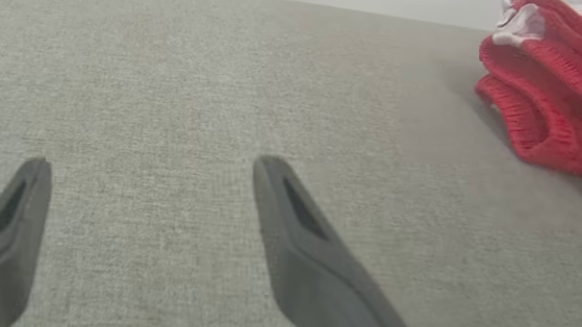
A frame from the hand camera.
Quick one: depth of pixel 129,228?
A) 0.28 m
B) 0.60 m
C) 0.41 m
D) 0.19 m
D
dist pixel 539,30 to pixel 208,252?
A) 0.11 m
B) 0.05 m
C) 0.03 m
D) 0.23 m
D
what is distance of pixel 554,275 to the camera
A) 0.15 m
B) 0.26 m
C) 0.45 m
B
What distance separates pixel 406,228 from the camera?
A) 0.96 m
B) 0.25 m
C) 0.49 m
D) 1.90 m
B
distance camera pixel 152,14
A) 0.60 m
B) 0.19 m
C) 1.06 m
D) 0.34 m
D
What depth does the camera see pixel 208,252 at?
A) 0.20 m
B) 0.09 m
C) 0.42 m
D) 0.87 m
A
